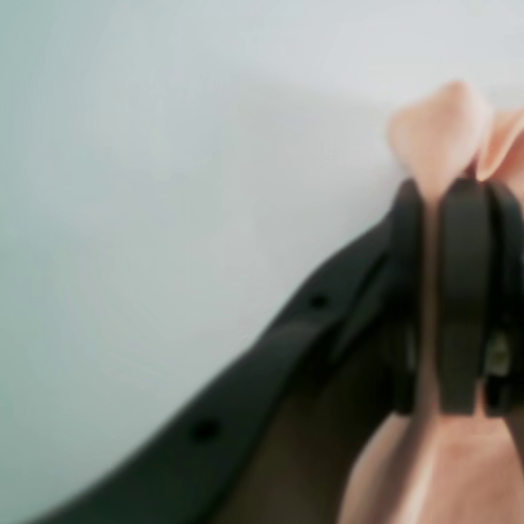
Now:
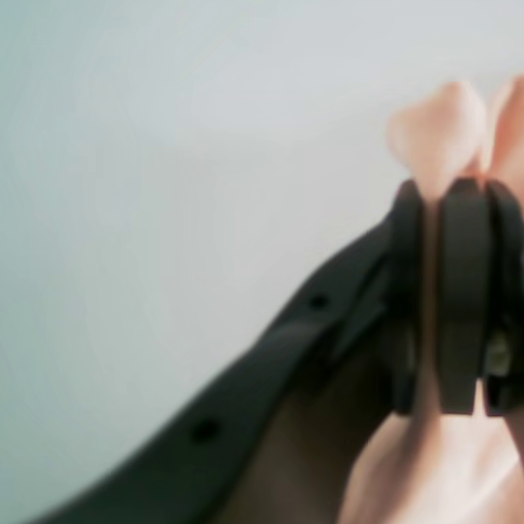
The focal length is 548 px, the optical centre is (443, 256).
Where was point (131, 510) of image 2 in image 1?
on the gripper
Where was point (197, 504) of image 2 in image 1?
on the gripper
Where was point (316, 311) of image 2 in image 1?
on the gripper
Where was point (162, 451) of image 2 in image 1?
on the gripper
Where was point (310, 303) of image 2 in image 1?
on the gripper
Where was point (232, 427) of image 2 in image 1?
on the gripper
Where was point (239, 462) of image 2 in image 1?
on the gripper
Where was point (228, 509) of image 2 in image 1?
on the gripper
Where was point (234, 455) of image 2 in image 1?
on the gripper
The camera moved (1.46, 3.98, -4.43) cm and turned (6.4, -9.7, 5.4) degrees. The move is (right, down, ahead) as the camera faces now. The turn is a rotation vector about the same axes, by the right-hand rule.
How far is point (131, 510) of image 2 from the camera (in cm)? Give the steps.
Same point in image 1: it moves with the camera, so can't triangulate
Depth ≈ 5.2 cm
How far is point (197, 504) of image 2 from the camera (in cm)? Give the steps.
Same point in image 1: it moves with the camera, so can't triangulate
Depth ≈ 5.3 cm
